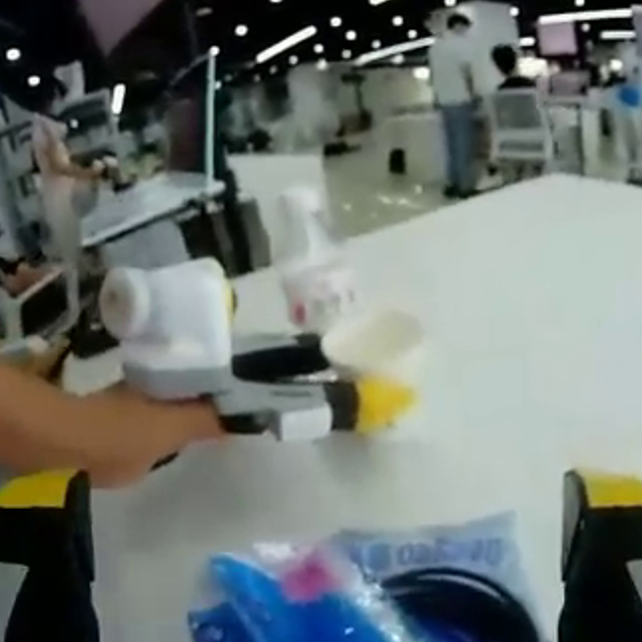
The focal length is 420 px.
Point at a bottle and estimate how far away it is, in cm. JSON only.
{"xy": [320, 286], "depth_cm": 33.8}
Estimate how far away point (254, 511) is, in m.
0.26
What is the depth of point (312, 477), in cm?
28.6
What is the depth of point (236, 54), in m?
4.70
